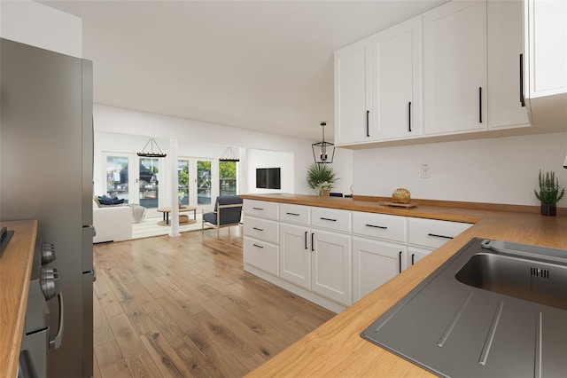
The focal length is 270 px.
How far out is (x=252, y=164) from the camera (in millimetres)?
8992

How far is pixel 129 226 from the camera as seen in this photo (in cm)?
513

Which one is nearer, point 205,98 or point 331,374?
point 331,374

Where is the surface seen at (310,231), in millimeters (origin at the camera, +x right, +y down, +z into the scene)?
(247, 384, 2426)

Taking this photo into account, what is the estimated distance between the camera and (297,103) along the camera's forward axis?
440 centimetres

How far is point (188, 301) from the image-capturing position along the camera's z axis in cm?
251

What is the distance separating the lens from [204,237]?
5.37 metres

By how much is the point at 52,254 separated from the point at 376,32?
2.66m

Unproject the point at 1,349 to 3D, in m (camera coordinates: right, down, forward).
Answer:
(-0.41, 0.23, 0.39)

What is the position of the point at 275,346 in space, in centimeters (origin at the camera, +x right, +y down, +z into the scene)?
(-5, 108, 183)

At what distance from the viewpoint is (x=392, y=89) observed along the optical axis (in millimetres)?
2148

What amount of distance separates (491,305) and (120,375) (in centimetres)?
192

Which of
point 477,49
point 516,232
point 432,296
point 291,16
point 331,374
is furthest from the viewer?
point 291,16

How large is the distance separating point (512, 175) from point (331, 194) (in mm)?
5065

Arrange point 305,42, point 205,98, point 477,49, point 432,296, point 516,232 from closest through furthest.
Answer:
point 432,296, point 516,232, point 477,49, point 305,42, point 205,98

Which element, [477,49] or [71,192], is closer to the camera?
[71,192]

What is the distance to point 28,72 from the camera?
1.30 meters

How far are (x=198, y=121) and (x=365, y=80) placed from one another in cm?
415

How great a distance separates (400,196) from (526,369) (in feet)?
6.05

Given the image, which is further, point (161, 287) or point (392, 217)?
point (161, 287)

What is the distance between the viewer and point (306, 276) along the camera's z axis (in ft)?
8.14

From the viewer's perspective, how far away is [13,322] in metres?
0.45

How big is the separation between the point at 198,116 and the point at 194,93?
1415 millimetres
